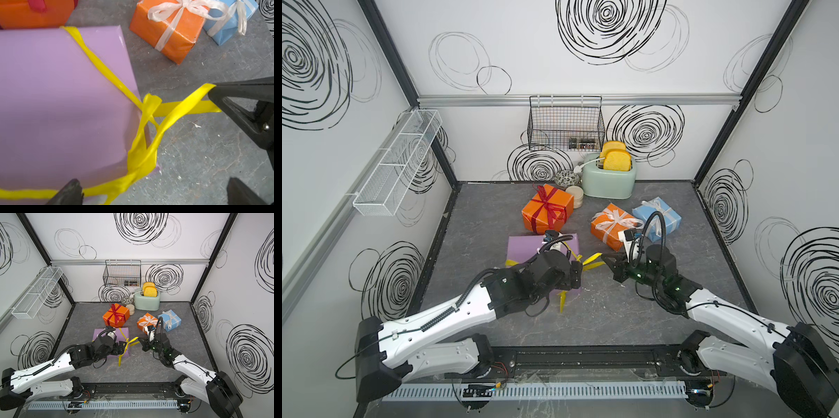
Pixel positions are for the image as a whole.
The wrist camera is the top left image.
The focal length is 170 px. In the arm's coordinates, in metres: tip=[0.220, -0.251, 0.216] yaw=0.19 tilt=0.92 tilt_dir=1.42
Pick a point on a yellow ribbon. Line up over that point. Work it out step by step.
Yellow ribbon: at (177, 107)
Spot straight below the gripper: (121, 175)
Error right in the picture ≈ 0.052 m
Error up in the picture ≈ 0.060 m
Picture right, in the arm's axes = (cos(yaw), sin(yaw)) = (cos(0.19), sin(0.19)) = (0.982, 0.189)
Picture up, in the arm's axes = (-sin(yaw), cos(yaw)) = (-0.189, 0.982)
Move = error right * picture right + error up * picture up = 0.052 * (0.982, 0.189) + 0.060 * (-0.189, 0.982) = (0.040, 0.069) m
New position = tip + move = (0.220, -0.251) + (0.040, 0.069) = (0.260, -0.182) m
Length of the move = sqrt(0.040^2 + 0.069^2) = 0.080 m
Lined up already (within 0.02 m)? 0.080 >= 0.02, so no
